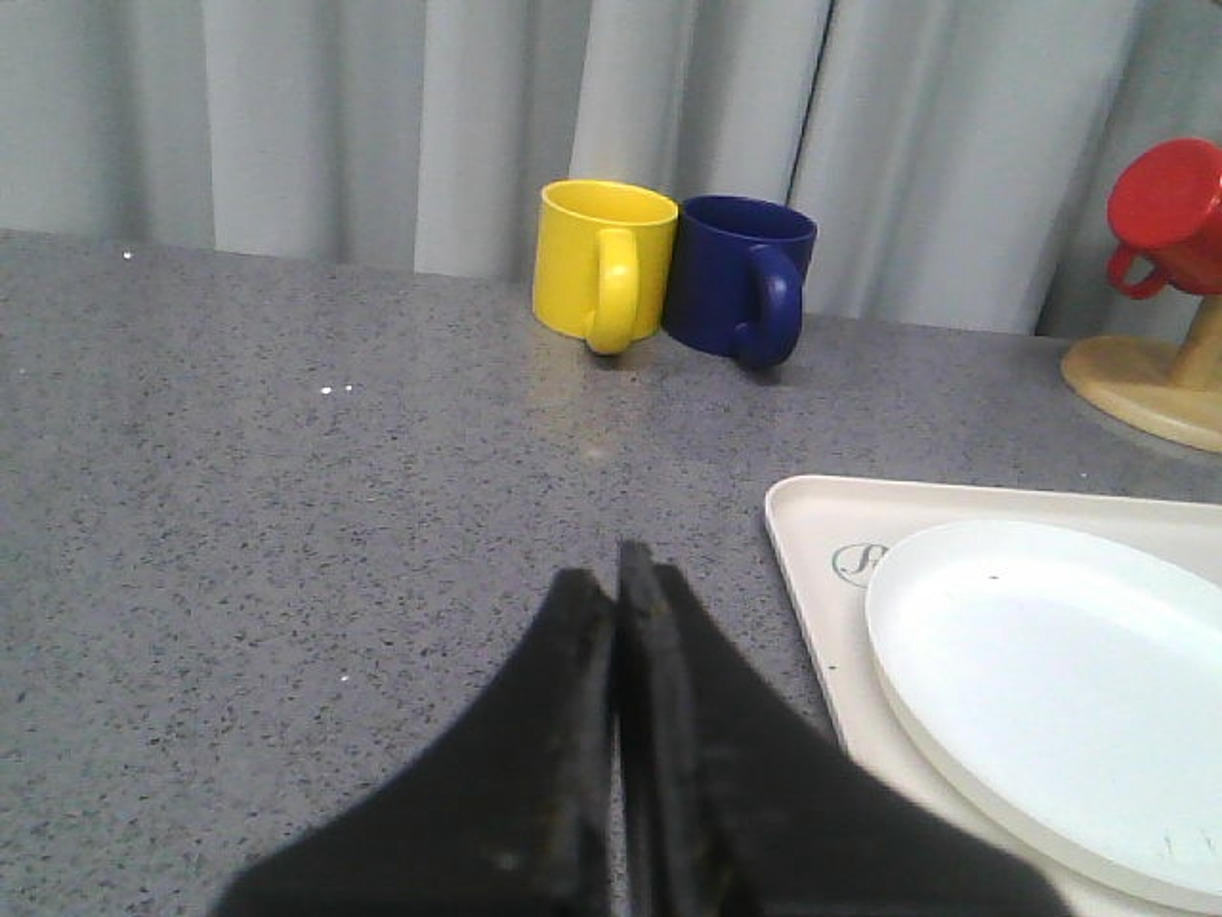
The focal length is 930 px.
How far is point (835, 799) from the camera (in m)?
0.068
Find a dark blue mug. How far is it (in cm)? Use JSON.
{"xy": [739, 258], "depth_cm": 56.8}
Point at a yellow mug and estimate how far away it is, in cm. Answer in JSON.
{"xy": [604, 230], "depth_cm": 55.9}
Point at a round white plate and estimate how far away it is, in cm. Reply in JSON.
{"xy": [1051, 658], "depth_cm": 38.2}
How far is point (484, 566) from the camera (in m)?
0.388
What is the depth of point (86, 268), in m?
0.598
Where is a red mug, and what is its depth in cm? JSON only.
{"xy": [1165, 205], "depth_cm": 52.4}
